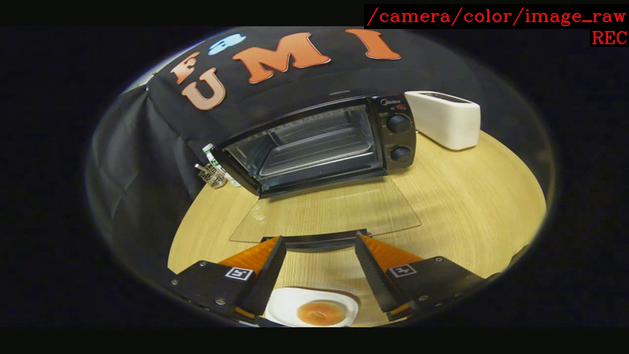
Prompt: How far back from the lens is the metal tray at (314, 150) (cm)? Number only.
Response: 34.7

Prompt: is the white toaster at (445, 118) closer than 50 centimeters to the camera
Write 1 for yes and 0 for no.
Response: 1

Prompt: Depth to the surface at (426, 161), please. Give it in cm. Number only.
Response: 28.2

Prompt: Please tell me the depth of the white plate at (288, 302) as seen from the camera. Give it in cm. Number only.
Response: 17.3

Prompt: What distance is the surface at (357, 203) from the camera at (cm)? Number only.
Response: 28.1

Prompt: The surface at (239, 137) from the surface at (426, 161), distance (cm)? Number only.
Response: 37.1

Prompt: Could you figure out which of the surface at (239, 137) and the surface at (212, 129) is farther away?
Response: surface at (212, 129)

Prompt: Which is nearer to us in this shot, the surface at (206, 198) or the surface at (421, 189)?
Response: surface at (421, 189)

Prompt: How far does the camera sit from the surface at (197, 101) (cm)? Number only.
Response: 52.8

